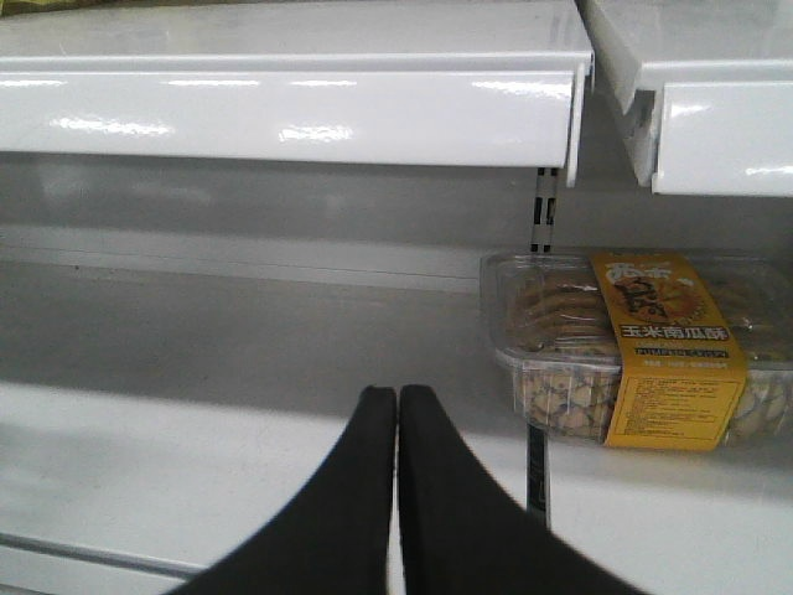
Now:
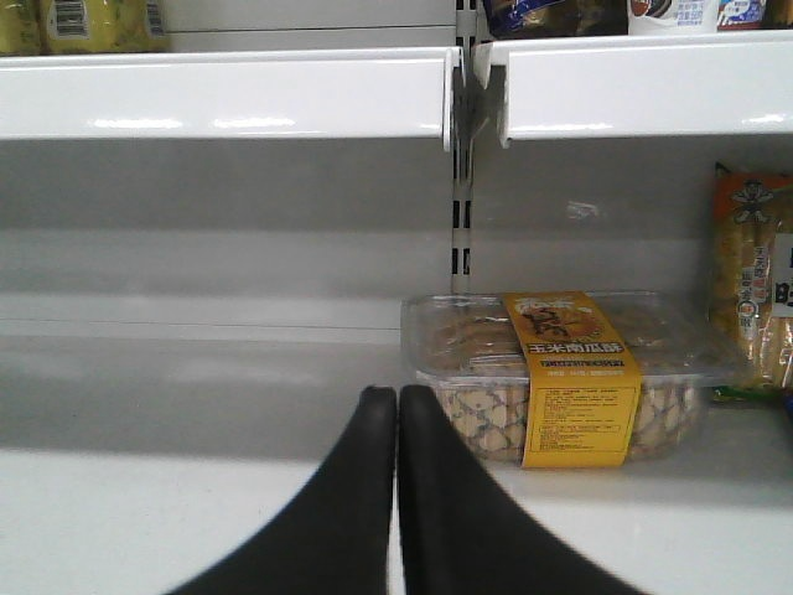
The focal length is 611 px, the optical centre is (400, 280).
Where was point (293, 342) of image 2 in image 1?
[364, 287]
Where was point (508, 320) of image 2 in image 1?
[598, 290]
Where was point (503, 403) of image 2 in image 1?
[589, 384]
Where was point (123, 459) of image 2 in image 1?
[205, 409]
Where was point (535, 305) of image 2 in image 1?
[629, 273]
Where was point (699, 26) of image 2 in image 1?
out of view
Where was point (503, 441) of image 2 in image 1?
[585, 420]
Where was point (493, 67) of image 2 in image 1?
[639, 92]
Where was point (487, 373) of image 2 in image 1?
[574, 358]
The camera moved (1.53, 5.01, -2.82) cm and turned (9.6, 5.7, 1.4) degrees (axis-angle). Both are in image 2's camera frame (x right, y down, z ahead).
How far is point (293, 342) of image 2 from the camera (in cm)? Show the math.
In image 1: (364, 287)
Lens distortion: small
With the camera's turn undone = (364, 287) rotated by (-9.6, -5.7, -1.4) degrees = (303, 393)
Disparity in y = 393 − 342 = 51 px
Pixels from centre = 393 − 280 = 113 px
Depth = (focal length × move down − pixels from centre × move ahead) ÷ disparity = (611 × 5.01 − 113 × (-2.82)) ÷ 51 = (3061.11 − (-318.66)) ÷ 51 = 3379.77 ÷ 51 = 66.3 cm
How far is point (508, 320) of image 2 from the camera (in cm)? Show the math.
In image 1: (598, 290)
Lens distortion: small
With the camera's turn undone = (598, 290) rotated by (-9.6, -5.7, -1.4) degrees = (537, 388)
Disparity in y = 388 − 320 = 68 px
Pixels from centre = 388 − 280 = 108 px
Depth = (focal length × move down − pixels from centre × move ahead) ÷ disparity = (611 × 5.01 − 108 × (-2.82)) ÷ 68 = (3061.11 − (-304.56)) ÷ 68 = 3365.67 ÷ 68 = 49.5 cm
